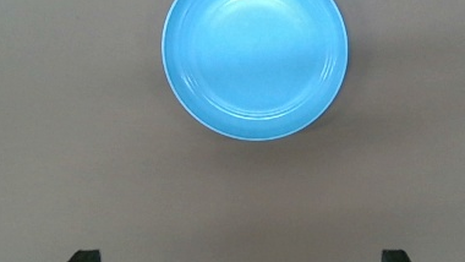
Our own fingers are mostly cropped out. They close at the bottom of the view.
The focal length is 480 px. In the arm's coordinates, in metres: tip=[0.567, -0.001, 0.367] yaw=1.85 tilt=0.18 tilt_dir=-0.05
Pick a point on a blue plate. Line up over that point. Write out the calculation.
Blue plate: pixel (253, 32)
Where the gripper would land: (283, 51)
Offset right in the image ~ -0.031 m
Offset up in the image ~ 0.021 m
Image right, in the arm's axes = (cos(yaw), sin(yaw)) = (cos(1.85), sin(1.85)) = (-0.276, 0.961)
Image up, in the arm's axes = (-sin(yaw), cos(yaw)) = (-0.961, -0.276)
Move = offset right * image right + offset up * image up = -0.031 * (-0.276, 0.961) + 0.021 * (-0.961, -0.276) = (-0.012, -0.036) m
Target = tip + move = (0.567, -0.001) + (-0.012, -0.036) = (0.555, -0.037) m
Length of the move = sqrt((-0.012)**2 + (-0.036)**2) = 0.038 m
Lined up already (within 0.02 m)? 0.038 >= 0.02, so no
